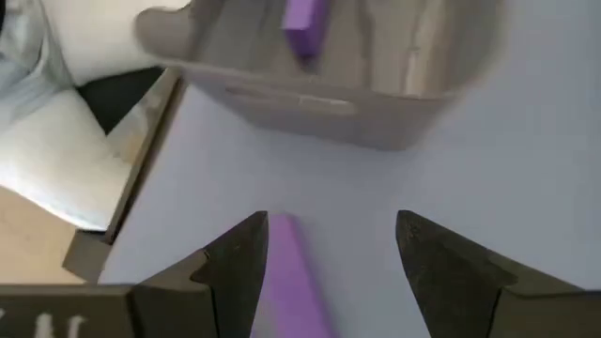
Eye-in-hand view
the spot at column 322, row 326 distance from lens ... 0.141 m.
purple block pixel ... column 296, row 272
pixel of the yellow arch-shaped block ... Not in view.
